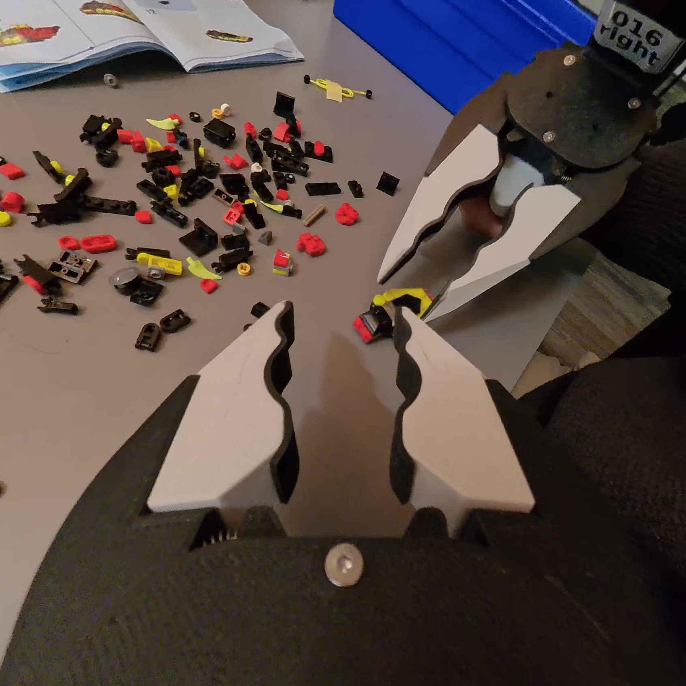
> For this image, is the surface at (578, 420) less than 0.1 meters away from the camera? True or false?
false
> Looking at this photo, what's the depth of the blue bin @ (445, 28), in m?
about 0.345 meters
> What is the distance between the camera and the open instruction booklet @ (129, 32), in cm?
about 24.2 centimeters
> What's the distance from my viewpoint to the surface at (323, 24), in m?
about 0.398 meters
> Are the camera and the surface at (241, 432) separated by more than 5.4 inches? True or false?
false
